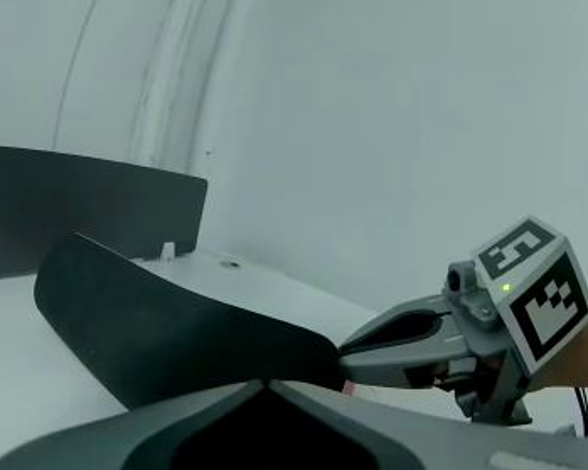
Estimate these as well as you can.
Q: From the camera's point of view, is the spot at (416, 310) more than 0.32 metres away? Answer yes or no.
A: No
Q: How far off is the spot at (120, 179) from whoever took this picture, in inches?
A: Roughly 19.3 inches from the viewpoint.
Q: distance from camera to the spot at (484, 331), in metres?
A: It's 0.149 metres away.
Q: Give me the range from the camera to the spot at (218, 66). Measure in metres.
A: About 0.731 metres.
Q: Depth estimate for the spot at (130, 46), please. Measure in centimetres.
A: Close to 51.2 centimetres.
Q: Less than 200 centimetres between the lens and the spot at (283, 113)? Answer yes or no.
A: Yes
